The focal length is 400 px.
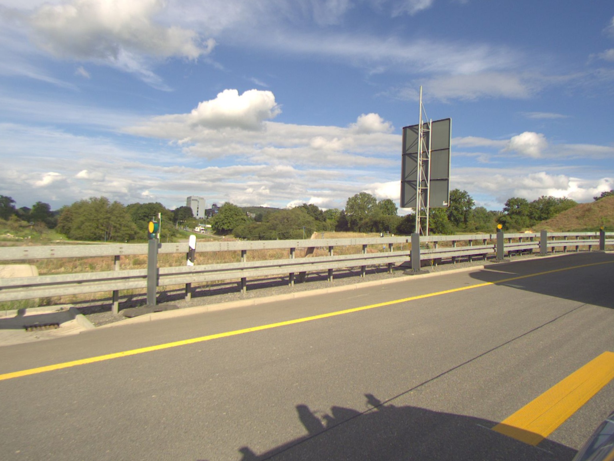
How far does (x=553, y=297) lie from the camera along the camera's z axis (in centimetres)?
828

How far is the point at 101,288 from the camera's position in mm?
6227

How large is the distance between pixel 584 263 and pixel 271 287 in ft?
44.2

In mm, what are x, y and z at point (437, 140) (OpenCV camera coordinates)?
(4630, -3089, 14155)

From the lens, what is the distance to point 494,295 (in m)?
8.62

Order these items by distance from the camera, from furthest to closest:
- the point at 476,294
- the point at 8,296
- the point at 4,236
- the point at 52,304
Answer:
1. the point at 4,236
2. the point at 52,304
3. the point at 476,294
4. the point at 8,296

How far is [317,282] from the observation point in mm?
9849

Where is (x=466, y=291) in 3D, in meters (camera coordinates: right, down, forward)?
(3.65, 1.34, 9.21)

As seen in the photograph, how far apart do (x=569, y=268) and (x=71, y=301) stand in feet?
52.1

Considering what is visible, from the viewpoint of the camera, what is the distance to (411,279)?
1105 centimetres

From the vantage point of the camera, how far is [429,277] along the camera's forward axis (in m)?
11.5

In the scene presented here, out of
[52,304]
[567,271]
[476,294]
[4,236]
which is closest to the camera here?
[476,294]

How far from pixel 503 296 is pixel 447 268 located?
469 cm

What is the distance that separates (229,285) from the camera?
939 cm

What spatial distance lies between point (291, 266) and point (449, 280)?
4.69 meters

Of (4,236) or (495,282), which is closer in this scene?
(495,282)

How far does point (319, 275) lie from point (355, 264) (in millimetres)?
1150

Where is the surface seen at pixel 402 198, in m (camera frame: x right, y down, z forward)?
(3.66, -1.20, 15.27)

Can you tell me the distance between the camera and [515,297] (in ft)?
27.4

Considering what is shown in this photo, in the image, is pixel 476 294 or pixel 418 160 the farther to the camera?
pixel 418 160

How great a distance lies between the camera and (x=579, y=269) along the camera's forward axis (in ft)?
44.7

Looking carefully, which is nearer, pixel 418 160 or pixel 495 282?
pixel 495 282

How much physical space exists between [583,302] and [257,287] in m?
6.57
